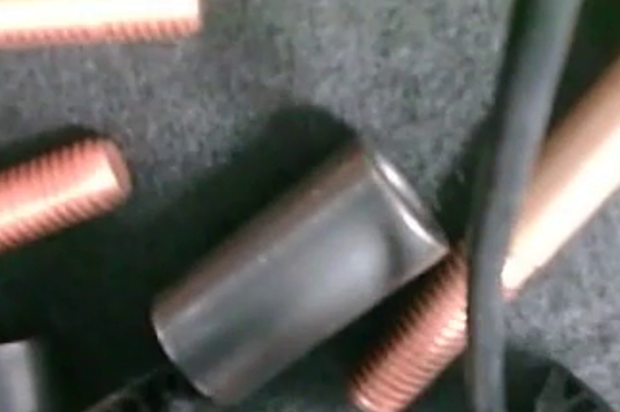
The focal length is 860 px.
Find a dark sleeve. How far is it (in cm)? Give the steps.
Pixel: (300, 269)
Edges: (170, 361), (413, 189)
Size in pixels = sqrt((413 - 170)^2 + (361 - 189)^2) = 298 px
Real size: about 4.0 cm
Distance from the camera = focal length * real size / size in pixels = 860 * 4.0 / 298 = 11.5 cm
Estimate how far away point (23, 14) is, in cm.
10.7
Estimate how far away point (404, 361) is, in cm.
12.2
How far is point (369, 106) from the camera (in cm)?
11.5
